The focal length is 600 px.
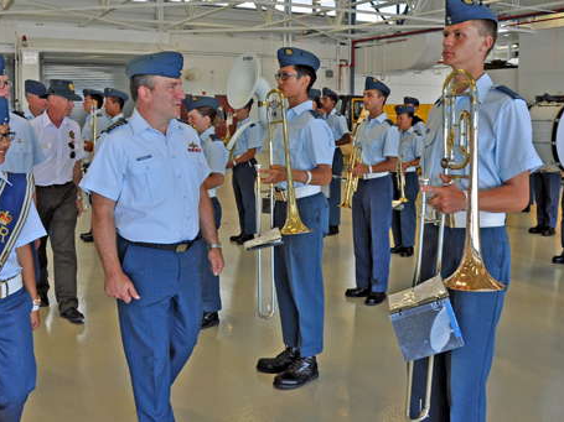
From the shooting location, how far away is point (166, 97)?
2.63 meters

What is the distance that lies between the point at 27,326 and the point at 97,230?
47cm

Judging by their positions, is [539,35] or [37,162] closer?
[37,162]

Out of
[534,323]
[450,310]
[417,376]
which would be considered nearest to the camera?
[450,310]

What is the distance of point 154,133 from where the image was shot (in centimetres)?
265

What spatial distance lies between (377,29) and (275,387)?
1787 centimetres

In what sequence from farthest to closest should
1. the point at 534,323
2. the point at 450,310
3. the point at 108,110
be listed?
1. the point at 108,110
2. the point at 534,323
3. the point at 450,310

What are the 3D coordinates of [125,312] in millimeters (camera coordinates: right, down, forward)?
(-690, 449, 2650)

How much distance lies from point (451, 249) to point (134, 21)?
16.8 metres

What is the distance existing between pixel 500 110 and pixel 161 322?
64.3 inches

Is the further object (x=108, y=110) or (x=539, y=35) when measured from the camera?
(x=539, y=35)

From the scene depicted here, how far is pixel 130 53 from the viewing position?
18.9m

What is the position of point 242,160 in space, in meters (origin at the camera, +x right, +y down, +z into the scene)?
(-0.50, -0.63, 7.52)

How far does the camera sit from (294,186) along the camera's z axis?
3686mm

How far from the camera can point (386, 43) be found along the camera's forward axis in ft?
68.4

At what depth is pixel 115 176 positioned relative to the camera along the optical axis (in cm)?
255

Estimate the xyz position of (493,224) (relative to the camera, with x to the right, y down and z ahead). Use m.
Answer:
(0.81, 0.05, 2.33)

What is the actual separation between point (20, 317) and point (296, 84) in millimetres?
2076

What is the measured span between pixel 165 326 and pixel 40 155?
2.02 meters

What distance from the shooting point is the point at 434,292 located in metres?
2.09

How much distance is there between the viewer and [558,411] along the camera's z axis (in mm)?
3428

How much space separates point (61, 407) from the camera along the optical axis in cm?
339

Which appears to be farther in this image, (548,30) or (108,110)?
(548,30)
